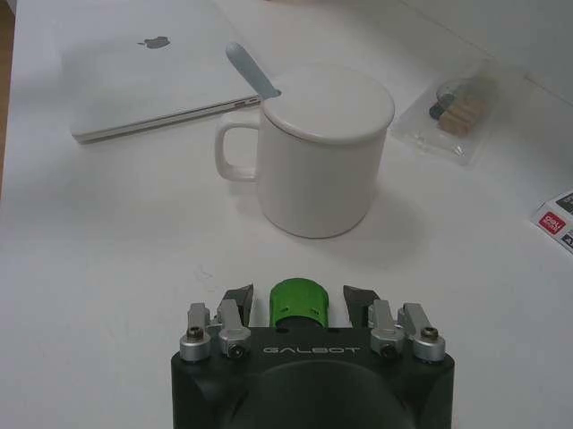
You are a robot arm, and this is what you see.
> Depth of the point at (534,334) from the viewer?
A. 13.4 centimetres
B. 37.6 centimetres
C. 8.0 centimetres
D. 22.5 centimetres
D. 22.5 centimetres
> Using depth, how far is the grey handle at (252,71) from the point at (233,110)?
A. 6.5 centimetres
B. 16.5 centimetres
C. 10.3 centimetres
B. 16.5 centimetres
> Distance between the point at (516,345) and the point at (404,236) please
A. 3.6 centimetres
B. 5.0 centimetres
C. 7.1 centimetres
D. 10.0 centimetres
D. 10.0 centimetres
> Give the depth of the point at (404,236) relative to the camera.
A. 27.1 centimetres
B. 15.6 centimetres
A. 27.1 centimetres
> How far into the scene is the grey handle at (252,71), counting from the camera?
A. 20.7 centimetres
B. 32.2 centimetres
A. 20.7 centimetres
